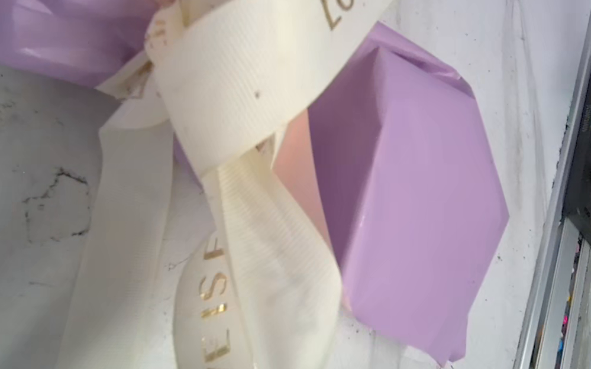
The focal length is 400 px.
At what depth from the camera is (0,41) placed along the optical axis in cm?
10.9

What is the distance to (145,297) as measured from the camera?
0.503 feet

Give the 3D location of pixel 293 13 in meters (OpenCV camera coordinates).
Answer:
(0.000, -0.032, 0.079)

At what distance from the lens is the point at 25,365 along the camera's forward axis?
133 millimetres

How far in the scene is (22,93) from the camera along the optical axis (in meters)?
0.141

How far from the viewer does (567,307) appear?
0.310m

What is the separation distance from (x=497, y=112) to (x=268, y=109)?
26.9 cm

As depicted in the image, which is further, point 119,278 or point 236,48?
point 119,278

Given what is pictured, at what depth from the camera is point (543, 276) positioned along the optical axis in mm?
299

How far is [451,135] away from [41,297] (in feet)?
0.522

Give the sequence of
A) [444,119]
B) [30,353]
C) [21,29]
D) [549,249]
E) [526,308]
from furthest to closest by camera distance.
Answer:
[549,249] → [526,308] → [444,119] → [30,353] → [21,29]

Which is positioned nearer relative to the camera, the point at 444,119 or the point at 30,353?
the point at 30,353

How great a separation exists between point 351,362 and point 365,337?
0.013 metres

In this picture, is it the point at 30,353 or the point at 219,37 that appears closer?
the point at 219,37

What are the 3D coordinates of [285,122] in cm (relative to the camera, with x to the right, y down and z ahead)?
(-0.2, -1.2, 8.2)

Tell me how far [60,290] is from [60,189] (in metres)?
0.032

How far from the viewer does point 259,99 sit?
0.260ft

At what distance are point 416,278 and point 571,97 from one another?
319 mm

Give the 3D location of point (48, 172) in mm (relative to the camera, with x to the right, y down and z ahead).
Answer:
(-86, -4, 143)

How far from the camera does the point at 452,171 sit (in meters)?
0.162

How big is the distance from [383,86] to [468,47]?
191 mm

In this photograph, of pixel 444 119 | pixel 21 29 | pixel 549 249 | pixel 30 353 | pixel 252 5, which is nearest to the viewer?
pixel 252 5

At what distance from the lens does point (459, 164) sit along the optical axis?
16.5cm
